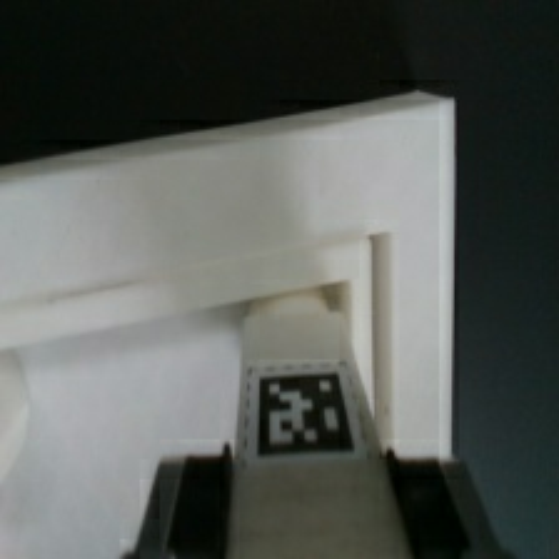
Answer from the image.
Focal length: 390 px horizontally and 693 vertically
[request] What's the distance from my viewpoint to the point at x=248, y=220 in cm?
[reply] 11.5
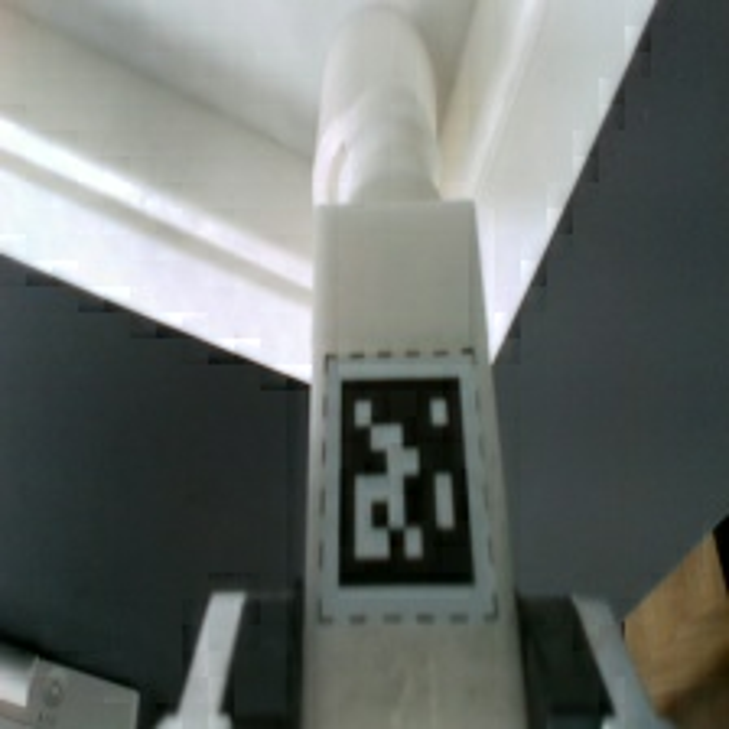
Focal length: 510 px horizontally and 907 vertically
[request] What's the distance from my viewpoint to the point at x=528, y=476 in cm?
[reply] 23.5
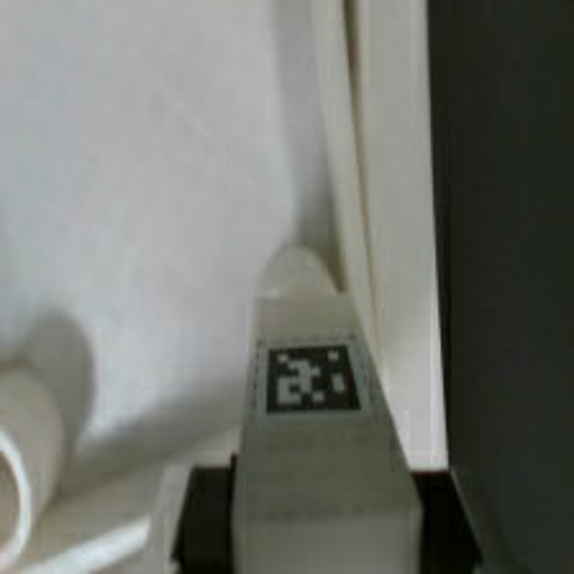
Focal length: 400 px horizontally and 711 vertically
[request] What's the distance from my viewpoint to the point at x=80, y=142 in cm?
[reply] 14.6
